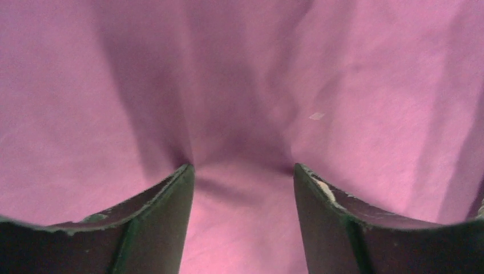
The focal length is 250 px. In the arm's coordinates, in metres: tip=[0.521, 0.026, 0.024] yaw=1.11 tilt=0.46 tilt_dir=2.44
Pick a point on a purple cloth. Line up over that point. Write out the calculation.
Purple cloth: pixel (241, 88)
Spot straight below the gripper: (241, 164)
Offset right in the image ~ 0.001 m
Offset up in the image ~ 0.048 m
Image right, in the arm's axes = (cos(yaw), sin(yaw)) = (cos(1.11), sin(1.11)) = (0.445, 0.896)
Image up, in the arm's axes = (-sin(yaw), cos(yaw)) = (-0.896, 0.445)
Move = offset right * image right + offset up * image up = 0.001 * (0.445, 0.896) + 0.048 * (-0.896, 0.445) = (-0.043, 0.022) m
New position = tip + move = (0.521, 0.026) + (-0.043, 0.022) = (0.478, 0.048) m
Distance to move = sqrt((-0.043)**2 + 0.022**2) = 0.048 m
Lined up before moving (within 0.02 m)? 0.048 >= 0.02, so no
